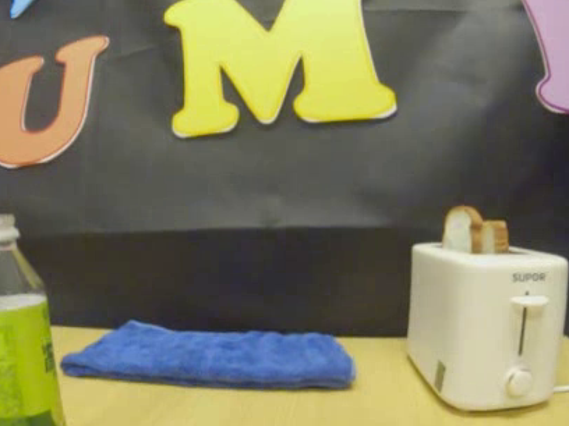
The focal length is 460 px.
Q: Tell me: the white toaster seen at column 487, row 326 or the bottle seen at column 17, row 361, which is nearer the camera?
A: bottle
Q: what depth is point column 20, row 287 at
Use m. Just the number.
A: 0.237
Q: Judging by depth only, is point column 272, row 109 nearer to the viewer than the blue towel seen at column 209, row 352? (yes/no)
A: no
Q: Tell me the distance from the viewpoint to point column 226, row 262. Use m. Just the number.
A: 0.665
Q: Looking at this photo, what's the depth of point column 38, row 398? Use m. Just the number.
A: 0.228
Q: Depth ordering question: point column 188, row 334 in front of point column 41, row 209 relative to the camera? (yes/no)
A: yes
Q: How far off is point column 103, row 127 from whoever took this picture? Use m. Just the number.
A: 0.733
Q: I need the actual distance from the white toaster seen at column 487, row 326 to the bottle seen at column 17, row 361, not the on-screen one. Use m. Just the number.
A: 0.381
